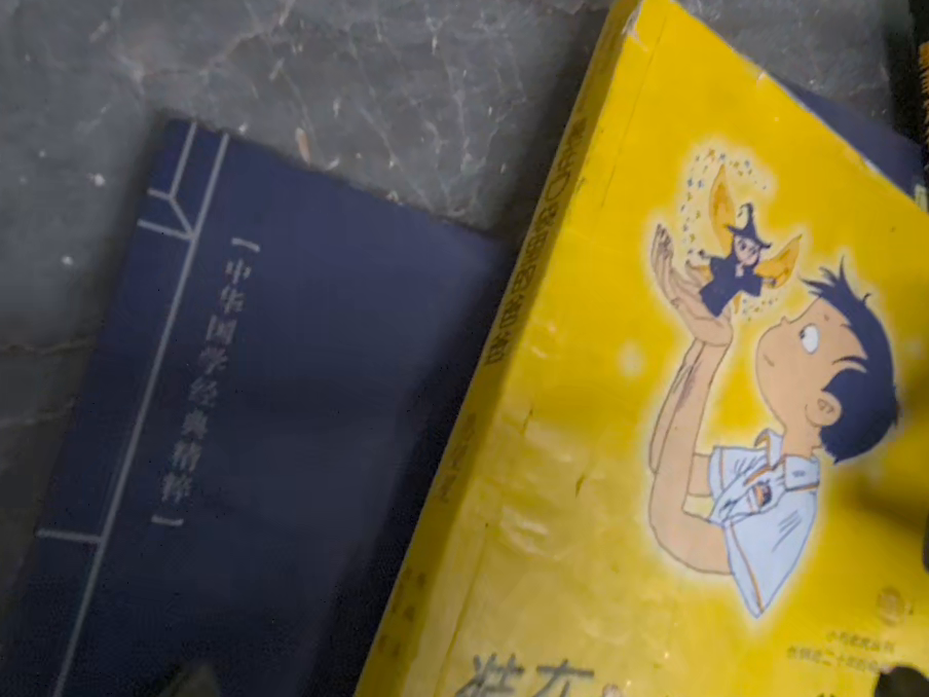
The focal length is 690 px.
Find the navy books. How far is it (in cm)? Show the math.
Position in the image: (224, 402)
Edges: (45, 496), (384, 606)
Size in pixels = √((384 - 45)² + (606 - 496)²) = 356 px
Real size ≈ 6.0 cm
Depth = focal length · real size / size in pixels = 690 · 6.0 / 356 = 11.6 cm
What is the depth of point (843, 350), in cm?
19.0
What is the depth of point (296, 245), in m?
0.132
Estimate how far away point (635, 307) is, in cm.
15.8
